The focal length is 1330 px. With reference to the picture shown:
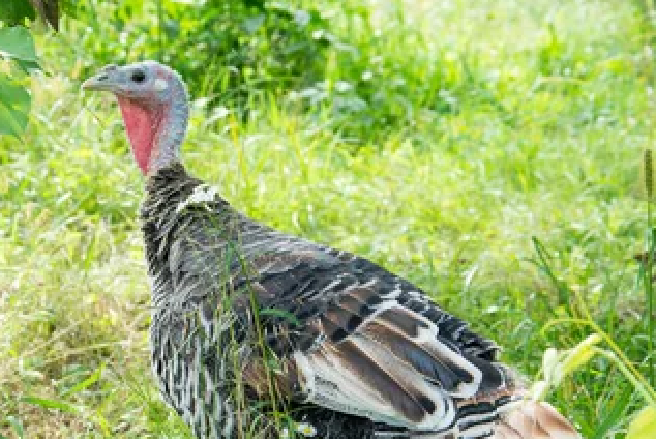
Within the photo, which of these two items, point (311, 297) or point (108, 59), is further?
point (108, 59)

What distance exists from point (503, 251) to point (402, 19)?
2.99 metres

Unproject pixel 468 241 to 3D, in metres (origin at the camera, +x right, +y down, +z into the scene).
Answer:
(0.58, 0.09, 5.58)

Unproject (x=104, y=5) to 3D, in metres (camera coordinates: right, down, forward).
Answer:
(-1.23, -1.18, 7.31)

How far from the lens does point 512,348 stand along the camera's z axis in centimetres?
443

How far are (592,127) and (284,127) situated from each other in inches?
69.9

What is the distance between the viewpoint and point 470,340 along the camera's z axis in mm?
3372

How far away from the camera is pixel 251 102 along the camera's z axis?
6865mm

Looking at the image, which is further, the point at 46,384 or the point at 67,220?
the point at 67,220

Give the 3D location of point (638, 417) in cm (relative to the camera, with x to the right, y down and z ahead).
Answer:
(42, 27, 183)

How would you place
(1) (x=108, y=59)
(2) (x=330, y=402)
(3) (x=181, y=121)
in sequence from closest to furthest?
1. (2) (x=330, y=402)
2. (3) (x=181, y=121)
3. (1) (x=108, y=59)

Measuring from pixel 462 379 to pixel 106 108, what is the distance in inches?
149

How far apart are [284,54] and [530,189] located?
5.55 feet

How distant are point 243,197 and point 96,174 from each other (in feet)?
2.31

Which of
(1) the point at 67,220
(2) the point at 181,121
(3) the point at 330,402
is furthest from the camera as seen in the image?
(1) the point at 67,220

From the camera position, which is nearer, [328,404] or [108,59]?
[328,404]

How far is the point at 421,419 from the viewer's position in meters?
3.09

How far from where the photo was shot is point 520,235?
5.70 m

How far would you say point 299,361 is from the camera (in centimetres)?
330

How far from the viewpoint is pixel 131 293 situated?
5133 mm

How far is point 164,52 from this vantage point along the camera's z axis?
23.0ft

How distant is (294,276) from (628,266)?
7.04 ft

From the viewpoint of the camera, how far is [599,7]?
9.39 meters
